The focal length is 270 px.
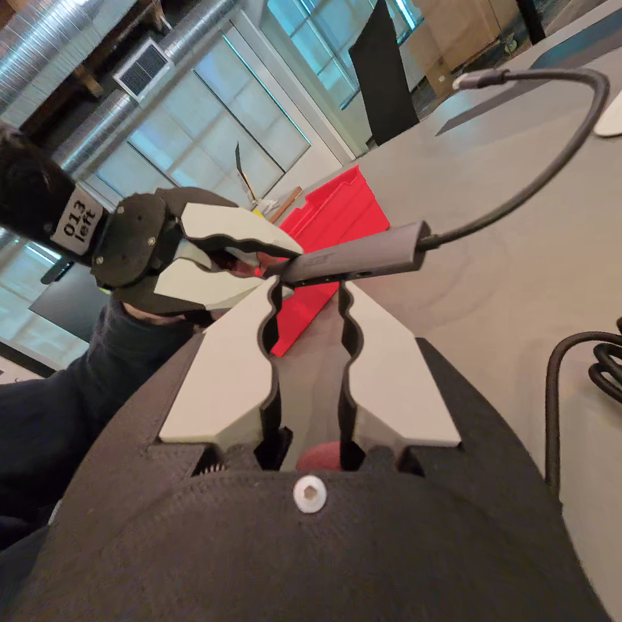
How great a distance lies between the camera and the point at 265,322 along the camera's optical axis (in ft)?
0.324

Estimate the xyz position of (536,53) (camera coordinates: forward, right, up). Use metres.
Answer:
(0.452, 0.375, 0.430)

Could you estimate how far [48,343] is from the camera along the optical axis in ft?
13.836

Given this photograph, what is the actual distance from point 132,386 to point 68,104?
5079mm

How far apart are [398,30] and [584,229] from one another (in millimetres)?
6757

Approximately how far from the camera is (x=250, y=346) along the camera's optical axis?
0.290ft

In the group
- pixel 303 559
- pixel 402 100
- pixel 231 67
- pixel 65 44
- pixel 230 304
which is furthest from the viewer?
pixel 231 67

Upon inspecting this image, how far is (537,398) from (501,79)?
151 millimetres

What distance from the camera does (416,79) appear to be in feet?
16.073

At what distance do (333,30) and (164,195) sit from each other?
6.332m

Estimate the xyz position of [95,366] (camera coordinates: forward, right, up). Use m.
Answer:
(0.311, -0.248, -0.063)

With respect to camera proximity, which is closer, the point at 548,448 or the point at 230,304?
the point at 548,448

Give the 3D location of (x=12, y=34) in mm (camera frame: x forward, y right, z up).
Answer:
(2028, -2290, 2114)

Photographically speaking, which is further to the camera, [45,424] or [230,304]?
[45,424]

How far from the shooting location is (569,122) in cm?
27.6

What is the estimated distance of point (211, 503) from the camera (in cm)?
4.9

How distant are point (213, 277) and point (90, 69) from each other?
479.5 centimetres

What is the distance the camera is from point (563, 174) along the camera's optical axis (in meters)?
0.236

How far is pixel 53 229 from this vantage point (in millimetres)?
160

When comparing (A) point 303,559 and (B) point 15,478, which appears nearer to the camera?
(A) point 303,559

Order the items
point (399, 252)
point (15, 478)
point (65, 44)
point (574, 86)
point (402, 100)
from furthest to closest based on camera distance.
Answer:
point (65, 44) > point (402, 100) > point (574, 86) > point (15, 478) > point (399, 252)

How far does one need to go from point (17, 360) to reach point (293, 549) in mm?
847

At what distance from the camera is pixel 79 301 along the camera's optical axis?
324.1 cm
